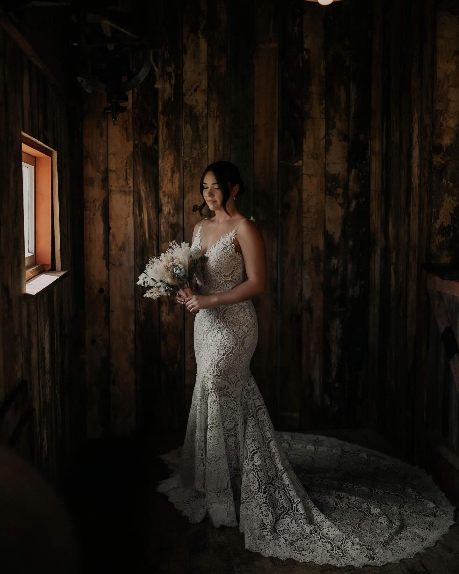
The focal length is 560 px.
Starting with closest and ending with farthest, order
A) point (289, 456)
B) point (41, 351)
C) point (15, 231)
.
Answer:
point (15, 231) → point (41, 351) → point (289, 456)

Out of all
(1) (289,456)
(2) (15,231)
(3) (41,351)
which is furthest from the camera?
(1) (289,456)

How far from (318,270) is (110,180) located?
164 cm

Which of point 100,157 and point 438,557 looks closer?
point 438,557

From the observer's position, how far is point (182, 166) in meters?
4.00

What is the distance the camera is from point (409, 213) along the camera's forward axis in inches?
144

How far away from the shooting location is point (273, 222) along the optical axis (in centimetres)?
409

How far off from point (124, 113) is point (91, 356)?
1.74 meters

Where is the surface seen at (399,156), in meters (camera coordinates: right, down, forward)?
(1.15, -0.88, 3.80)

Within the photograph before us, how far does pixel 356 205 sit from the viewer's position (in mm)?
4176

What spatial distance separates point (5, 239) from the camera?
2.16 metres

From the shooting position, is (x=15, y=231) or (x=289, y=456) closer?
(x=15, y=231)

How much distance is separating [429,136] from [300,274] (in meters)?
1.30

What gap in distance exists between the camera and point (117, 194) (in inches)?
157

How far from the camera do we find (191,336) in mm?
4133

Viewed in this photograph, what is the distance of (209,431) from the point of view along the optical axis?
298 cm

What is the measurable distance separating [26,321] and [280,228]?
7.07 feet

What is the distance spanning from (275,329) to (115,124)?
5.96 ft

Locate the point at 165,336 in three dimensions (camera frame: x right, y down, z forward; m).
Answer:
(-0.46, 0.36, 4.12)

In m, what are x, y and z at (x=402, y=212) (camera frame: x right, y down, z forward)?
(1.16, -0.50, 3.78)

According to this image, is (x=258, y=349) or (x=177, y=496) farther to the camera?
(x=258, y=349)

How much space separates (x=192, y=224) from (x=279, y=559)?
2287mm

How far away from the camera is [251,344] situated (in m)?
3.08
